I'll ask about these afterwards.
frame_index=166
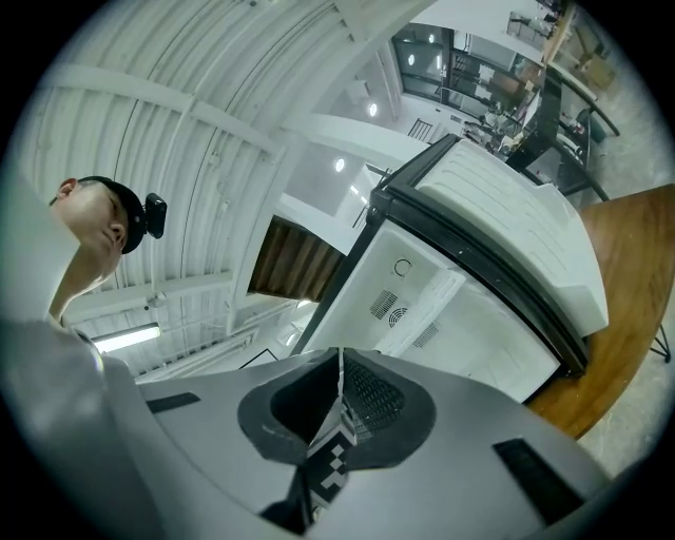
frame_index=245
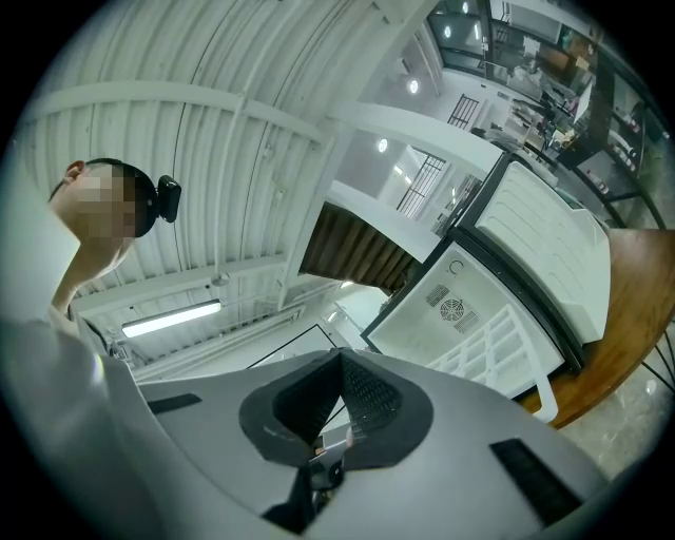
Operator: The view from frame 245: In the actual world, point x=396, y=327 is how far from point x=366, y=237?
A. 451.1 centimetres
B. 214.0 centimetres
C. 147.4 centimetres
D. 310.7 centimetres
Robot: B.
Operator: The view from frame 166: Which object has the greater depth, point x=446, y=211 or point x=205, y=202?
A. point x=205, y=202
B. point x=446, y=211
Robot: A.
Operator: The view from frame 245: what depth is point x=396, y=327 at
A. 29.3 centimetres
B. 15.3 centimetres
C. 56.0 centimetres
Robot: C.
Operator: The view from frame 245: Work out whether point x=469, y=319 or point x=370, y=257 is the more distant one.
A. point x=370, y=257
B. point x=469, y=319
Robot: A.
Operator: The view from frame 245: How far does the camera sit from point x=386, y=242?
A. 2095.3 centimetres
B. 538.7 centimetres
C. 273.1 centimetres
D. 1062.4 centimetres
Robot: C.
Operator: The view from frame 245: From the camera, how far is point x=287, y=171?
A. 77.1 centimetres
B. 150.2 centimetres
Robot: B.
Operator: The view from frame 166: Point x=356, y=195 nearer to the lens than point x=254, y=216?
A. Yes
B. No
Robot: B.
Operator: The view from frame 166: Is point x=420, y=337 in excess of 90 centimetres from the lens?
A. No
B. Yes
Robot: A.
